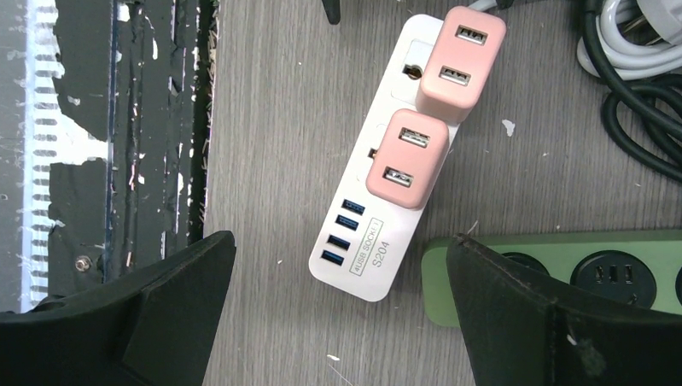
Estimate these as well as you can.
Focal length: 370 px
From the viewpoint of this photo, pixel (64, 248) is 260 millimetres away.
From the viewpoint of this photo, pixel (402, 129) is 158 millimetres away.
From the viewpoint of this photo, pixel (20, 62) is 260 millimetres away.
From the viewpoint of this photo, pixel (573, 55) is 217 millimetres away.
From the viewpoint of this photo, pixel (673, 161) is 210 millimetres away.
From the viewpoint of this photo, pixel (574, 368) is 65 millimetres away.
